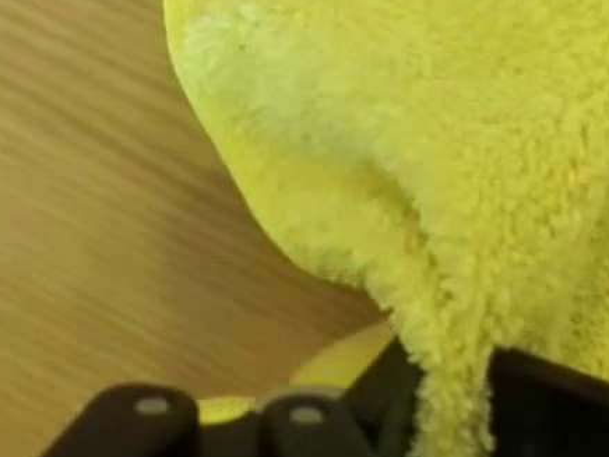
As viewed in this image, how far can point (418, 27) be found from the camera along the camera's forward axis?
158 mm

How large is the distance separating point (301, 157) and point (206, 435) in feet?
0.179

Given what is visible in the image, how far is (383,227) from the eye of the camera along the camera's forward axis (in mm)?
152

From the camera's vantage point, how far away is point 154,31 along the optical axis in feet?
0.737

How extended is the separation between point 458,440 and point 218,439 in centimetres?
4.3

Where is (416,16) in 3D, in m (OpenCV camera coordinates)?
(0.017, -0.033, 0.159)

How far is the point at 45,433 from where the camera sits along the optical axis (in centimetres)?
25.9

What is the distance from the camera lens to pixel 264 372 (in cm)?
24.7

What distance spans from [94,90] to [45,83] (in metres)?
0.012

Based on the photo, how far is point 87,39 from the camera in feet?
0.745

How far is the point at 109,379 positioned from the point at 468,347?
12.9cm

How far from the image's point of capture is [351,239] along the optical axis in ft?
0.505

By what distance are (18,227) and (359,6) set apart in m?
0.119

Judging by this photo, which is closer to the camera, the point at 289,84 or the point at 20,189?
the point at 289,84

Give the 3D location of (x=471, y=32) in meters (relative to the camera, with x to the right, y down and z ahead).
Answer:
(0.025, -0.030, 0.157)

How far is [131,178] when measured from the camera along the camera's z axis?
23.6 cm

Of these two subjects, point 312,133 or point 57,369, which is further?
point 57,369

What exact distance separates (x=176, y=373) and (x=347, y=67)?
0.386ft

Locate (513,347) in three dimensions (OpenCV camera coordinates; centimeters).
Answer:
(3.2, 1.8, 15.8)

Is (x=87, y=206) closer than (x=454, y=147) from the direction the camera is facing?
No

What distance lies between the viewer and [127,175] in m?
0.236
